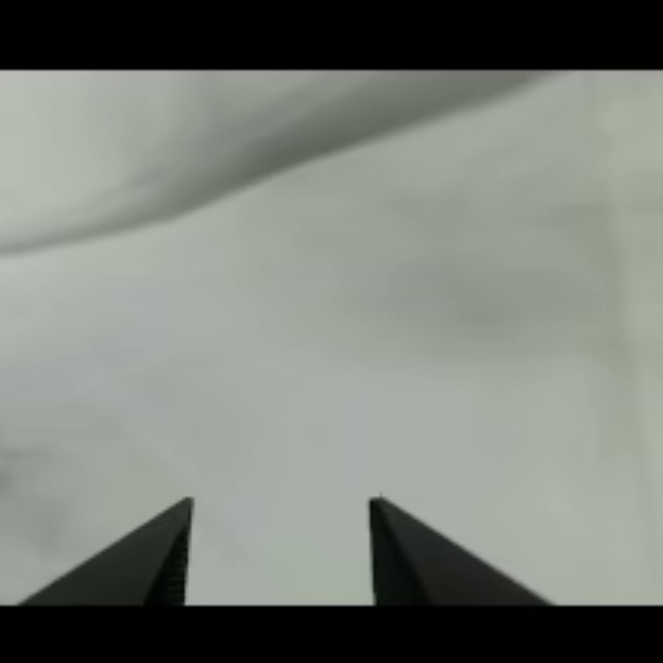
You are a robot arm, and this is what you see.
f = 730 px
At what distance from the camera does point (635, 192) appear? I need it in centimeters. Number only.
18.1
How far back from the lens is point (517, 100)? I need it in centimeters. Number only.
19.1
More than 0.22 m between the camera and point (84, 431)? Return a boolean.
true
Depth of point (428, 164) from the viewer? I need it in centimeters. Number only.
20.8
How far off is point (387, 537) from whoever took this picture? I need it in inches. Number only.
6.8
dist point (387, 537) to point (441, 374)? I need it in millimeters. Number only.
64
